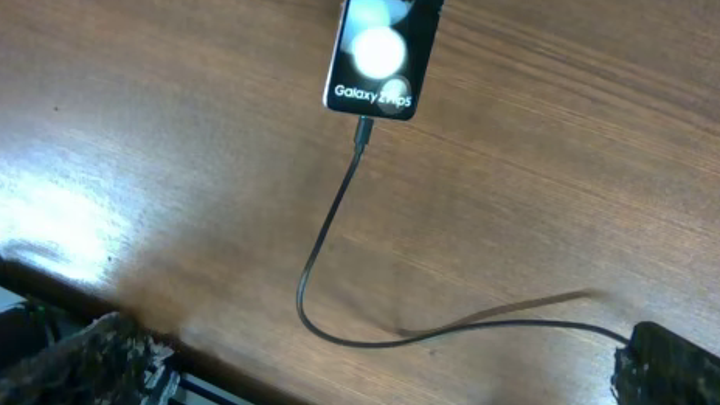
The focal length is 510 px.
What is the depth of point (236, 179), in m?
0.436
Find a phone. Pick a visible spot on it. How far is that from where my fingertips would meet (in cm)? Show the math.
Where the fingertips would meet: at (387, 343), depth ~ 9.5 cm
Phone: at (384, 45), depth ~ 32.8 cm
Forward = object depth - fingertip depth = 32.8 - 9.5 = 23.3 cm
Right of the fingertips ~ -0.2 cm
Down from the fingertips ~ -10.8 cm
Distance = sqrt(forward**2 + right**2 + down**2) = sqrt(23.3**2 + (-0.2)**2 + (-10.8)**2) = 25.7 cm
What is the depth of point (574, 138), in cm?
38.9
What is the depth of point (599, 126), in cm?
38.6
